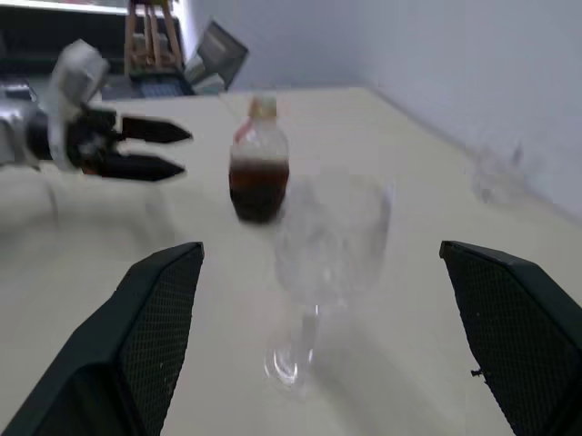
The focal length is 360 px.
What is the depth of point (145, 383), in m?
0.07
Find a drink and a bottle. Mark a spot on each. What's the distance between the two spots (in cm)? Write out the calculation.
Drink: at (257, 182), depth ≈ 40.5 cm
Bottle: at (259, 152), depth ≈ 39.0 cm
Difference across the image ≈ 3.1 cm
Depth difference = 40.5 − 39.0 = 1.5 cm
Straight-line distance = √(difference across the image² + depth difference²) = √(3.1² + 1.5²) = 3.4 cm
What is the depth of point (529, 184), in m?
0.59
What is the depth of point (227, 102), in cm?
74.4
